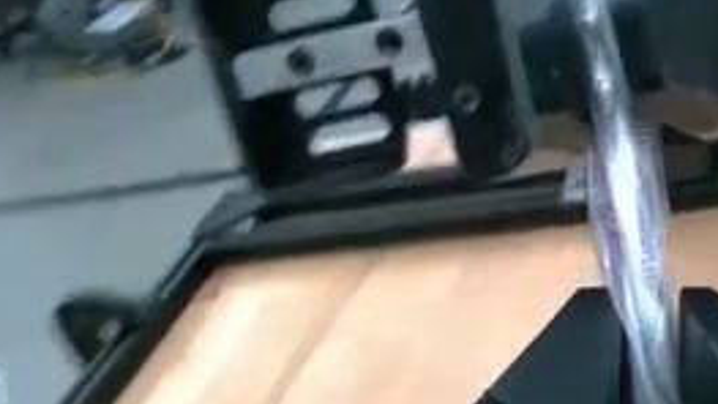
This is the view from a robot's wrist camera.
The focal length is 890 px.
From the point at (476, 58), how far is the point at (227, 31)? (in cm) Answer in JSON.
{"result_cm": 6}

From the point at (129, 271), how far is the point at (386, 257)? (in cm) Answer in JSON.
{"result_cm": 219}

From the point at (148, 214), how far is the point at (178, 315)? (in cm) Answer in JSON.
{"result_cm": 242}

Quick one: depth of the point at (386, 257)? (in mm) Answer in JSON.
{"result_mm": 625}

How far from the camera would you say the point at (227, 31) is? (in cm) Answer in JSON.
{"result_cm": 20}

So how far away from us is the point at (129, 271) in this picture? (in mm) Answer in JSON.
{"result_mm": 2711}

